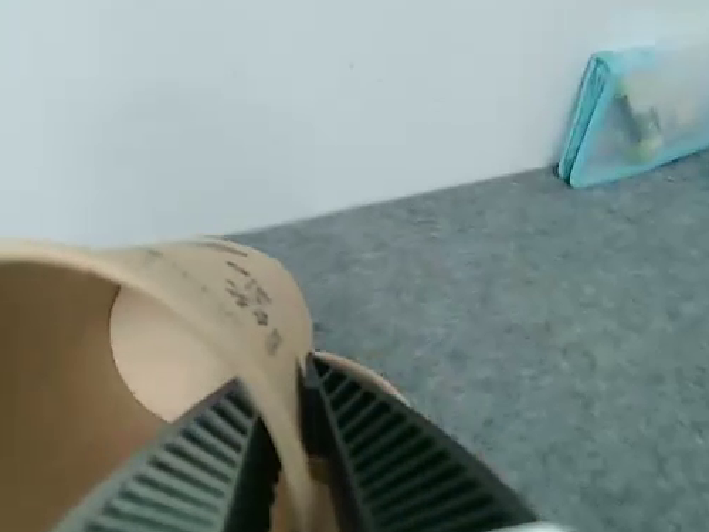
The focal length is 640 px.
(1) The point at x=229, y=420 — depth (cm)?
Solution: 10.6
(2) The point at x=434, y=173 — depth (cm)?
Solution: 53.8
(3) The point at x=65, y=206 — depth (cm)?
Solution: 43.3
